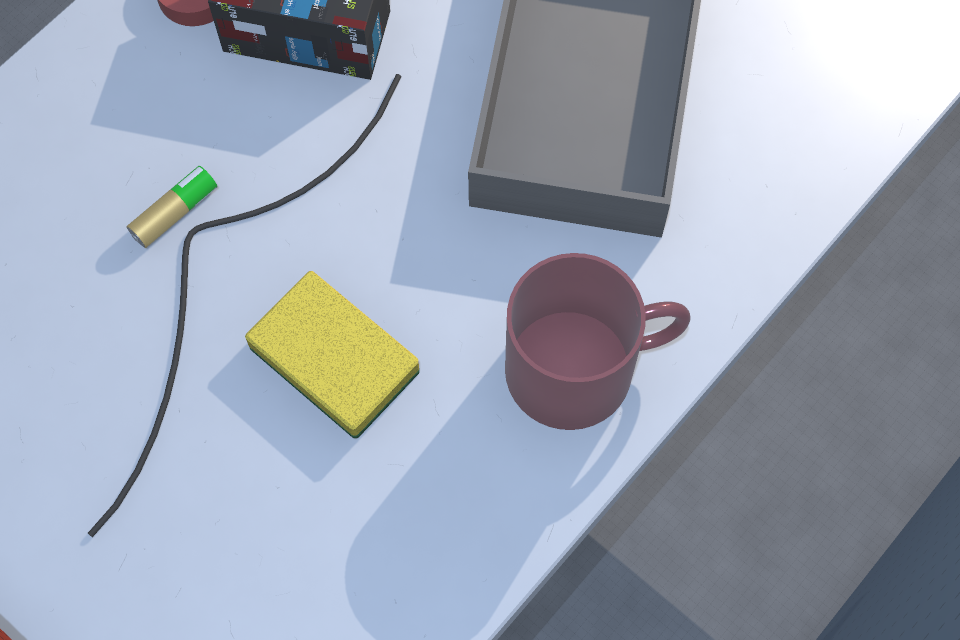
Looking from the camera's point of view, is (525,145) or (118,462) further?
(525,145)

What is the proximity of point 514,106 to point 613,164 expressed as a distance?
0.089 meters

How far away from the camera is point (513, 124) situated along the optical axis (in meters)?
1.154

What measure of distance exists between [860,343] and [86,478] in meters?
1.316

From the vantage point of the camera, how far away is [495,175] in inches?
42.49

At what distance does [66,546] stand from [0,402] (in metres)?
0.118

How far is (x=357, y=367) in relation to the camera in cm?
105.9

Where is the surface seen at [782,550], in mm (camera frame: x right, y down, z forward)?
(395, 301, 1996)

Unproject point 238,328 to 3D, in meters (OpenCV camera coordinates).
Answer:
(-0.173, 0.006, 1.097)

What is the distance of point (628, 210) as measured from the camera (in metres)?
1.091

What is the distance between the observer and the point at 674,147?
3.566 feet

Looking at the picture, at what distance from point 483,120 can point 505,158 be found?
5.5cm

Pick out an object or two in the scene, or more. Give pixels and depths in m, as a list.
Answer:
- sponge (333, 354): 1.063 m

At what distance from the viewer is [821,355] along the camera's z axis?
209.5 cm

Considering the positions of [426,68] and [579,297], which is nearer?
[579,297]

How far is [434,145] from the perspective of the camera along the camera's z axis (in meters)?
1.151

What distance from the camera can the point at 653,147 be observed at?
3.760ft

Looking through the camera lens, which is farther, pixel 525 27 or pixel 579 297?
pixel 525 27
